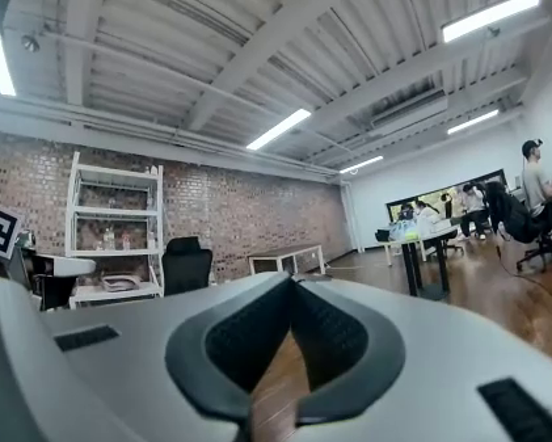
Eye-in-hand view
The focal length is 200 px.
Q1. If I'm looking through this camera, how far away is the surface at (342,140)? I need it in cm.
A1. Roughly 400.9 cm from the viewpoint.

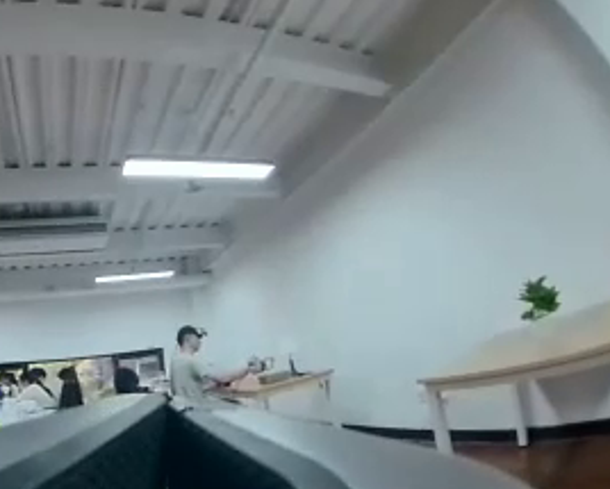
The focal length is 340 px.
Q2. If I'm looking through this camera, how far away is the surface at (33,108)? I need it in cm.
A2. Roughly 171.9 cm from the viewpoint.

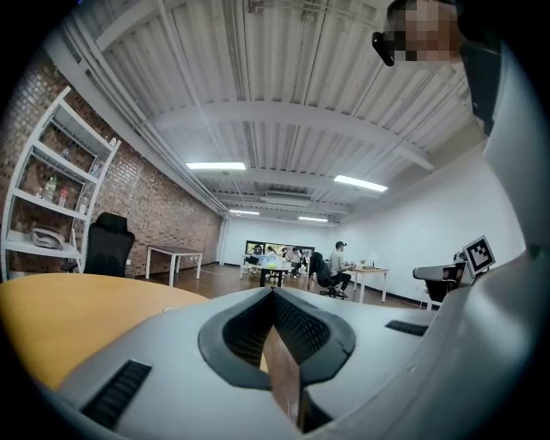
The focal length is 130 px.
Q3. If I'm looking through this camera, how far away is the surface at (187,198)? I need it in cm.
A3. Roughly 325.0 cm from the viewpoint.

